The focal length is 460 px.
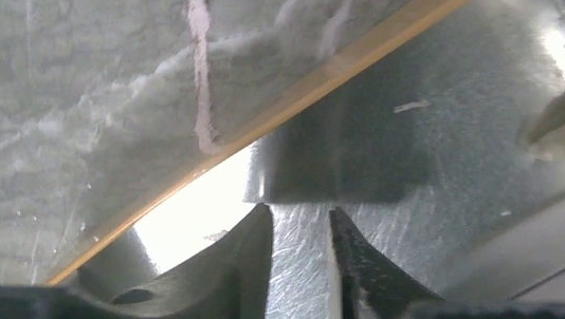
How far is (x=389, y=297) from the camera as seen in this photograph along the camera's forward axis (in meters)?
0.07

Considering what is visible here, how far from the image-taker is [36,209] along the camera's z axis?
6.85 inches

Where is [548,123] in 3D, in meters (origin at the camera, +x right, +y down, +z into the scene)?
(0.087, -0.012, 0.143)

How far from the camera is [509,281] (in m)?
0.16

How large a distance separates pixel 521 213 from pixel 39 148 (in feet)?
0.56

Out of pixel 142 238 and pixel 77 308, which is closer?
pixel 77 308

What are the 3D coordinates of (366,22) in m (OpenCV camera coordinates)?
(0.026, -0.043, 0.141)

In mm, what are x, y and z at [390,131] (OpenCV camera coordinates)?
(36, -9, 148)

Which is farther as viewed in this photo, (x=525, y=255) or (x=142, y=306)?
(x=525, y=255)

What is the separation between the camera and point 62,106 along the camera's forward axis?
159mm

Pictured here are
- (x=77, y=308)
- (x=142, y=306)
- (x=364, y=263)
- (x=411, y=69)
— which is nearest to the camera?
(x=77, y=308)

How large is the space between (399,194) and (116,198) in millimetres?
101

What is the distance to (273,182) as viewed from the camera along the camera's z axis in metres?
0.16

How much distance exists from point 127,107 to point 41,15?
1.49 inches

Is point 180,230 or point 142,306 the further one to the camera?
point 180,230

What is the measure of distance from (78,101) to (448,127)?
0.12 metres

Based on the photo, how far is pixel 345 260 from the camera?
95mm

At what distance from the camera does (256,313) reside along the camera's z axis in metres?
0.12

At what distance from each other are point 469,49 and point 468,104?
1.8 cm

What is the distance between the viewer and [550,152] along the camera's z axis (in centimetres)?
13.8

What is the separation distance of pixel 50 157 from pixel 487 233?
6.20 inches

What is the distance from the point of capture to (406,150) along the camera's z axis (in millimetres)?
150

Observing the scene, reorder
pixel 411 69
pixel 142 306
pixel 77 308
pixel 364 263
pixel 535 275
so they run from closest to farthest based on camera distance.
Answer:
pixel 77 308 < pixel 142 306 < pixel 364 263 < pixel 411 69 < pixel 535 275
